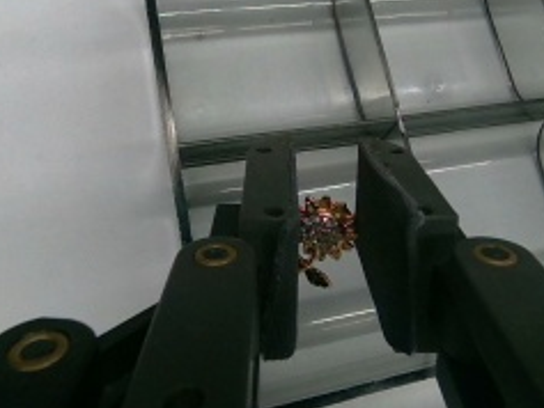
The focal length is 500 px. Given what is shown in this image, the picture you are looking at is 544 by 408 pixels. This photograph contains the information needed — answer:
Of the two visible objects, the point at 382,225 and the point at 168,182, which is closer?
the point at 382,225

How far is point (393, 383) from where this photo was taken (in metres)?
0.09

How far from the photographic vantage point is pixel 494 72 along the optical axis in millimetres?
169

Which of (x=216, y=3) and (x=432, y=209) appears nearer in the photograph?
(x=432, y=209)

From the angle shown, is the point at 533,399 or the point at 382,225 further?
the point at 382,225

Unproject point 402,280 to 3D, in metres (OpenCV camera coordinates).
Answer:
(0.022, 0.013, 0.084)

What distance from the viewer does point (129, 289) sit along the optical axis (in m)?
0.14

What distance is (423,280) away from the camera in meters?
0.08

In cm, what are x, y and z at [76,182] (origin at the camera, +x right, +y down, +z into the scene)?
(-5.4, -0.6, 14.1)

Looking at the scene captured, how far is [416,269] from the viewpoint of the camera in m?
0.08

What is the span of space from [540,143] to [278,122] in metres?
0.09

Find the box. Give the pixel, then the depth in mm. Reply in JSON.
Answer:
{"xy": [446, 108], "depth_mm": 163}

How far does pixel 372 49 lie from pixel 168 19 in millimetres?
64

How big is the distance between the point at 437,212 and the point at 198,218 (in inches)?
3.16

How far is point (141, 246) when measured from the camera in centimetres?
14.0

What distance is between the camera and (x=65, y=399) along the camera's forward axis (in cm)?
5.5

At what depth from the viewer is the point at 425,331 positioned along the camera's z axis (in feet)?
0.27

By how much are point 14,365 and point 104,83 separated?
10.6 cm
